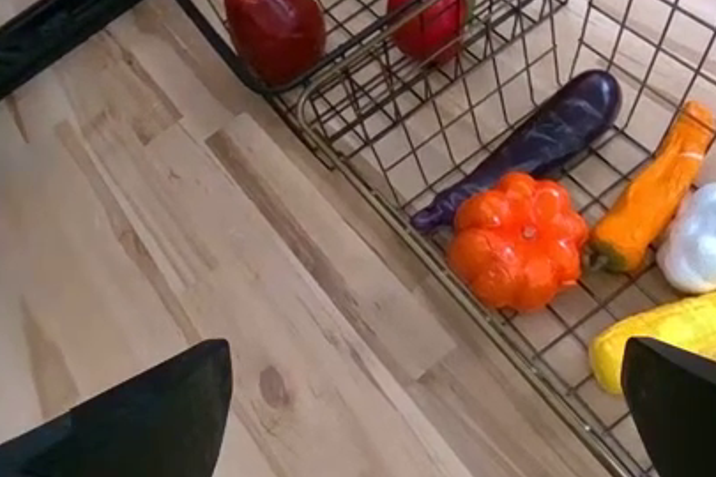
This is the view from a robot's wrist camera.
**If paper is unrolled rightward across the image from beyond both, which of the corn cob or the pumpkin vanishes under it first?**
The pumpkin

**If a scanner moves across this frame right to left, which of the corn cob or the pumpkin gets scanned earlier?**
The corn cob

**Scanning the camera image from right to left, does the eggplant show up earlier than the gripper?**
Yes

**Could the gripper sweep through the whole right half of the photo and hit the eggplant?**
Yes

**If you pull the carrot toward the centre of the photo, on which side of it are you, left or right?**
Left

